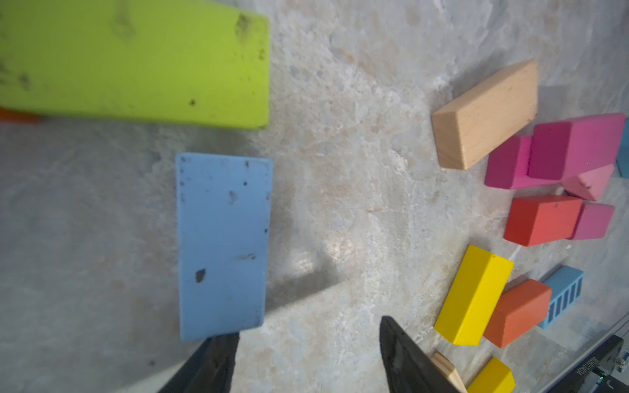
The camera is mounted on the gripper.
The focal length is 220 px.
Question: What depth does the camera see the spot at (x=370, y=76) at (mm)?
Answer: Around 96 millimeters.

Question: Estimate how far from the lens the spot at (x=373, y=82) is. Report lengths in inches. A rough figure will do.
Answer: Around 4 inches.

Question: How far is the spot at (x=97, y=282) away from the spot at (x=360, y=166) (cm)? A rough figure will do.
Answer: Around 11 centimeters.

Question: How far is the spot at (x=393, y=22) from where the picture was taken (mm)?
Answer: Around 95 millimeters.

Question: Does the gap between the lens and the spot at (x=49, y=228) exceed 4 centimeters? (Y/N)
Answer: Y.

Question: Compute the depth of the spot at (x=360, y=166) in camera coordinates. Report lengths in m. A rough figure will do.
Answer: Around 0.10 meters.

